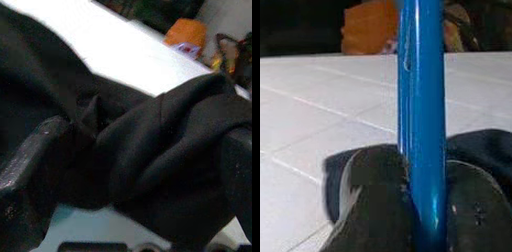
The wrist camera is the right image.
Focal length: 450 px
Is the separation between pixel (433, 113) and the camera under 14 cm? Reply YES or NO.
YES
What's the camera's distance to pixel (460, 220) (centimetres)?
Estimated at 6.9 cm.
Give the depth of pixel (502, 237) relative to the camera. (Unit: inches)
Approximately 2.6 in.
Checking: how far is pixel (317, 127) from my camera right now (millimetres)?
Roughly 487 mm.
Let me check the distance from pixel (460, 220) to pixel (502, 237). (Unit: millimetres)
The distance is about 7 mm.
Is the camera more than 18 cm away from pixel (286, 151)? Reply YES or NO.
YES
